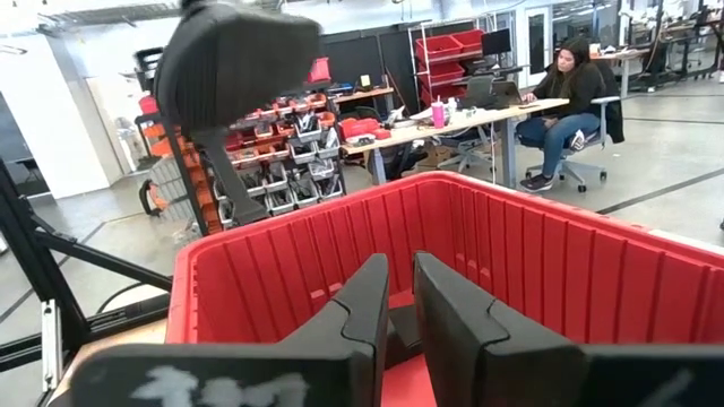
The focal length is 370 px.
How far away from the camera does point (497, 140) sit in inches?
132.64

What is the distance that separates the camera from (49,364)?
0.596 metres

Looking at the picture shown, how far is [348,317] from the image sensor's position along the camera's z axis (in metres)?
0.065

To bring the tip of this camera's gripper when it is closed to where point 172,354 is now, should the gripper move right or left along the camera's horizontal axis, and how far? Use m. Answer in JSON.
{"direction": "left", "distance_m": 0.028}

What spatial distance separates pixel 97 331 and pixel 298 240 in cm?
48.1

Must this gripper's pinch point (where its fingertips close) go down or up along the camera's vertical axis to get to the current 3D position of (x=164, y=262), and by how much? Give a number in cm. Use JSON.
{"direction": "down", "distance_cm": 43.6}

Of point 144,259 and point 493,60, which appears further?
point 493,60

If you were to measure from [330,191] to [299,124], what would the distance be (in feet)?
1.549

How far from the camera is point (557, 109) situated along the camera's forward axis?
289.7 cm

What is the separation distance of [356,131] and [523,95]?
4.831 ft

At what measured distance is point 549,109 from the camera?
291.6cm

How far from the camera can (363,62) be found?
426.2cm

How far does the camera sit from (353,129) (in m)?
2.534

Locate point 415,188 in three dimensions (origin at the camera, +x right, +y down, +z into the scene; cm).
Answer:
(8.3, -2.7, 58.3)

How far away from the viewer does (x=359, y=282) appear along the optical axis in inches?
3.25

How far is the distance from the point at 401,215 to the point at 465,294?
50.9cm

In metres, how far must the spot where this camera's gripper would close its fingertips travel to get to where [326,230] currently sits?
0.448

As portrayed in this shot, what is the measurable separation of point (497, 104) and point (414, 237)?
2731mm

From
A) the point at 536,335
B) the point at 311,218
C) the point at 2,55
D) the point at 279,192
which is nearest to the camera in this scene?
the point at 536,335

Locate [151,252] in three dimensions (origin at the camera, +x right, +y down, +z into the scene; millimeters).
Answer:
(-1801, 403, 3079)

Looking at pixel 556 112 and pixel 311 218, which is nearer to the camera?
pixel 311 218

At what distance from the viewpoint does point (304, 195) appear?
243.2cm

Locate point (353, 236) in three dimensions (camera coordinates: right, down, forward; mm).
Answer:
(-15, 49, 567)

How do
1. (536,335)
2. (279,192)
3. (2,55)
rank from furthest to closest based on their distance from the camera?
(2,55) > (279,192) > (536,335)

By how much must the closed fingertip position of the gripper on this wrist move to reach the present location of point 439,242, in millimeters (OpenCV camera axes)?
(115, 43, 497)

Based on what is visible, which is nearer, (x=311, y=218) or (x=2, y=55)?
(x=311, y=218)

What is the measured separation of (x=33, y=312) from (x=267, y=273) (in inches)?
118.65
